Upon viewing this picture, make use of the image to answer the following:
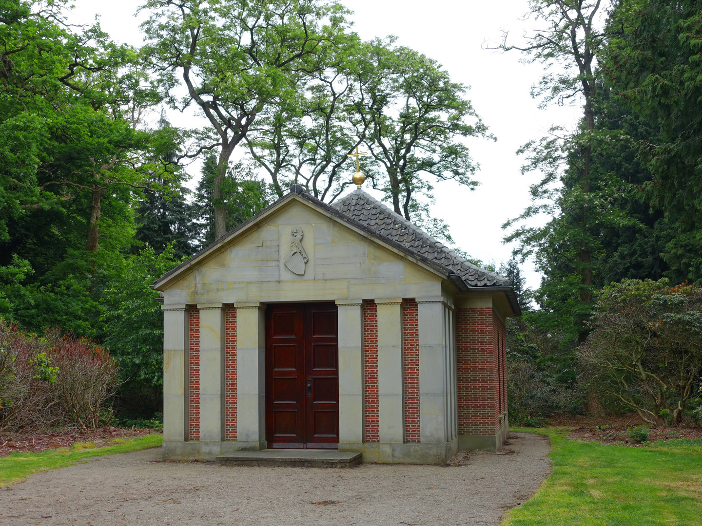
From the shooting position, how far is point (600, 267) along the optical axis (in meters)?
29.2

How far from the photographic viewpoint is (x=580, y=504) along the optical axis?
8.41m

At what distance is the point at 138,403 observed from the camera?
23969 millimetres

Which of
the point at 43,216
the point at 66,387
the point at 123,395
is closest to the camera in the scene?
the point at 66,387

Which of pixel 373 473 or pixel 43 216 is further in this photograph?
pixel 43 216

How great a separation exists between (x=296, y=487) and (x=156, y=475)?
119 inches

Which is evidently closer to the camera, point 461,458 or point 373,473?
point 373,473

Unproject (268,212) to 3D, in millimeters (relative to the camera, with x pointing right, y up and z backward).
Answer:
(-1694, 1050, -13367)

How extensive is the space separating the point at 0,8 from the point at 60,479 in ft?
67.2

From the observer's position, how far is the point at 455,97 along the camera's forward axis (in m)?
33.1

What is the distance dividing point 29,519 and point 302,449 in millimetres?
6078

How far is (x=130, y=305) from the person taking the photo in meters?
22.9

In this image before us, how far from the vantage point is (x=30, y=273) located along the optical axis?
2708cm

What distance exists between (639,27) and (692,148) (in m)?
3.60

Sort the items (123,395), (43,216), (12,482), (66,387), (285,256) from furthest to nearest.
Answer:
(43,216)
(123,395)
(66,387)
(285,256)
(12,482)

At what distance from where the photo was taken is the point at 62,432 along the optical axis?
58.2ft

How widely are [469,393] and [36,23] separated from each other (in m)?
22.0

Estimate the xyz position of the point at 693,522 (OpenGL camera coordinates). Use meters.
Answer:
(3.88, -2.94, -7.33)

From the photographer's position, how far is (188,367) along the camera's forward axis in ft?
45.3

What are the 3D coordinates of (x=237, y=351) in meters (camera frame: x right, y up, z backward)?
(-2.36, -1.84, -13.50)

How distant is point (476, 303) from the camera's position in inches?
586

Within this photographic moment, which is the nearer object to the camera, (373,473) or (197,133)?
(373,473)

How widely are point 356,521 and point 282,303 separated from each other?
6.62 metres
